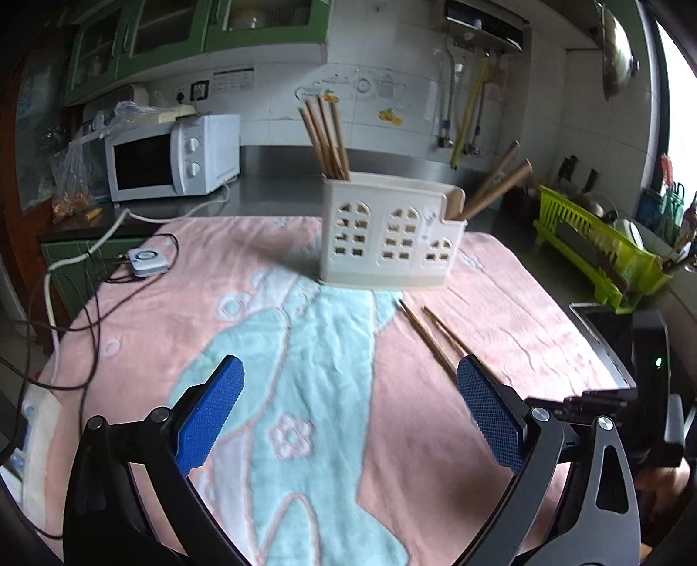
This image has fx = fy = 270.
Which is closer to the camera if you compare the point at (437, 464) and the holder at (390, 235)? It may not be in the frame, in which case answer "unknown".
Answer:
The point at (437, 464)
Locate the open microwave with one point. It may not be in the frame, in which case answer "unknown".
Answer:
unknown
Please tell me whether the microwave or the point at (385, 342) is farther from the camera. It may not be in the frame, in which case answer "unknown".
Answer:
The microwave
At what distance from the camera does the point at (343, 491) appear, in centimetres?
Answer:
15.4 centimeters
